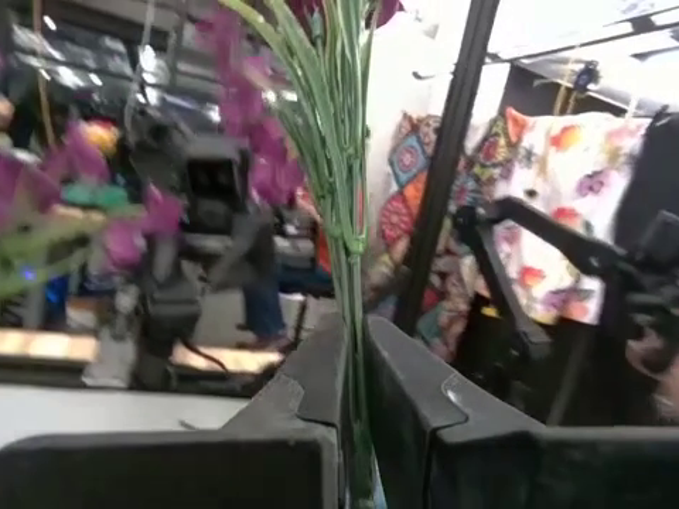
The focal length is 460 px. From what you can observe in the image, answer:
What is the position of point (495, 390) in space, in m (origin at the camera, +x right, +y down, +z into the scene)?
(0.284, 0.250, 0.850)

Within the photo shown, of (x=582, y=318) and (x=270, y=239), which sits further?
(x=582, y=318)

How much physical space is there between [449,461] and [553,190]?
9.053 ft

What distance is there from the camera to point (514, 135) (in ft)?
9.17

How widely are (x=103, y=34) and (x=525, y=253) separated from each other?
3.72 meters

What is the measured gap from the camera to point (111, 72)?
12.544ft

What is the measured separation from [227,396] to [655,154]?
2.28m

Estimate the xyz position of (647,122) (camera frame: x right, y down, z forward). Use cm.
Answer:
(142.3, -61.4, 219.8)

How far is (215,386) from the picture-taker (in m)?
0.66

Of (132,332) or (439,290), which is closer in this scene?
(132,332)

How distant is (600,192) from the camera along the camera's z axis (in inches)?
91.92

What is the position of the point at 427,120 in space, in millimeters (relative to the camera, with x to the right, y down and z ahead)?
(640, -979, 3406)

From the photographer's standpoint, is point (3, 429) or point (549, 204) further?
point (549, 204)

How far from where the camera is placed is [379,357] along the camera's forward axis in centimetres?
8.4

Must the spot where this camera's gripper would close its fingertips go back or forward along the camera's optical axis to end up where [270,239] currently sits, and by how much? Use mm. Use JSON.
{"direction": "forward", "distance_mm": 276}

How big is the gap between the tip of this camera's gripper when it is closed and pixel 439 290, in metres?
3.19

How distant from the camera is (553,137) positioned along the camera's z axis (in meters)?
2.58

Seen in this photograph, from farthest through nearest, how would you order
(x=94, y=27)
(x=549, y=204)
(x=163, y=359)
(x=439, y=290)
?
(x=94, y=27)
(x=439, y=290)
(x=549, y=204)
(x=163, y=359)

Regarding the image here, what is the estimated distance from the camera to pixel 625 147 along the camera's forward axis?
2262mm

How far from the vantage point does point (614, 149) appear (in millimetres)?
2304

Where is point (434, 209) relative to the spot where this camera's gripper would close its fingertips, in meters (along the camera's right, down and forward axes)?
(0.140, -0.088, 0.600)

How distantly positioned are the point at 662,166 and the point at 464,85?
1928mm

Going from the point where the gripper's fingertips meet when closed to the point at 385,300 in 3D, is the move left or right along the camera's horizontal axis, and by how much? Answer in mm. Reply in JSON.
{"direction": "right", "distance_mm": 65}

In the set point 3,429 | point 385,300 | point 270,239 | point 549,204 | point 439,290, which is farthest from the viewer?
point 439,290

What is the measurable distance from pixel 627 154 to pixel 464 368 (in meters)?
1.49

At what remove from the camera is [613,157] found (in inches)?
90.76

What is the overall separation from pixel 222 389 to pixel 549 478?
2.205 ft
